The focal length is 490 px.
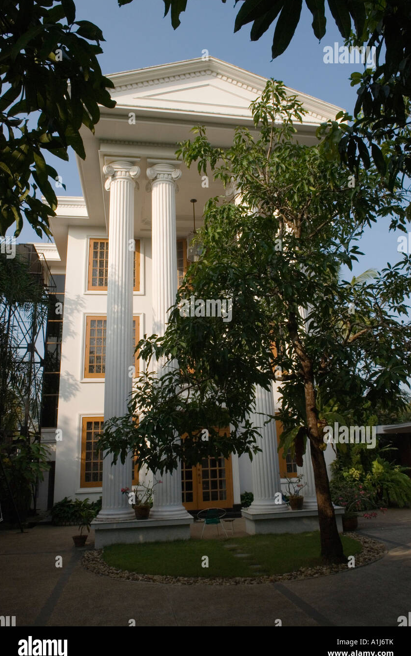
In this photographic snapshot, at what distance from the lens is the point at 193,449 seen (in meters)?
6.70

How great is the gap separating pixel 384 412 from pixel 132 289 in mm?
15111

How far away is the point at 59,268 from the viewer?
22885 mm

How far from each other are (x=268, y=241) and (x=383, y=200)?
2.10 metres

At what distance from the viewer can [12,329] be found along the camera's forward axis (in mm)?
17285

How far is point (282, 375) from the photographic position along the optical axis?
8.84 m

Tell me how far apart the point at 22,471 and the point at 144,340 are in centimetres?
1009

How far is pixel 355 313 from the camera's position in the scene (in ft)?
27.0

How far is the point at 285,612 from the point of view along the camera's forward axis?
226 inches

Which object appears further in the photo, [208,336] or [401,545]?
[401,545]

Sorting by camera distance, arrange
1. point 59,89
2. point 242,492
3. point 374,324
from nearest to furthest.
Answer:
1. point 59,89
2. point 374,324
3. point 242,492

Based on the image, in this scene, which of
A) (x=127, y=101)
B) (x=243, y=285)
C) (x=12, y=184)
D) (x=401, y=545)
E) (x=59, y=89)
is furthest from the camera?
(x=127, y=101)

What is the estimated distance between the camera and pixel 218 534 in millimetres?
12320

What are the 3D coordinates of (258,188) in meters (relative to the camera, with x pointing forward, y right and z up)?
(8.78, 0.95, 2.51)

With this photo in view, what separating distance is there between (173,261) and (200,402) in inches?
251

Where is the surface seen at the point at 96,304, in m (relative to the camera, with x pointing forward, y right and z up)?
(18.57, -4.15, 0.89)

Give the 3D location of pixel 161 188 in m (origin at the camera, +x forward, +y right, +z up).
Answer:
(13.79, -1.24, 3.93)

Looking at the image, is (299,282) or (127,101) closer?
(299,282)

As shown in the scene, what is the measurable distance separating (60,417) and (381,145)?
47.4 ft

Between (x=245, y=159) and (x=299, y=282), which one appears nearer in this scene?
(x=299, y=282)

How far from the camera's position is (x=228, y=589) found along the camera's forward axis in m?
7.13

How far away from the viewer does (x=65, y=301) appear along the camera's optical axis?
18.4 meters

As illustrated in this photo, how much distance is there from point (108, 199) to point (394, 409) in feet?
40.8
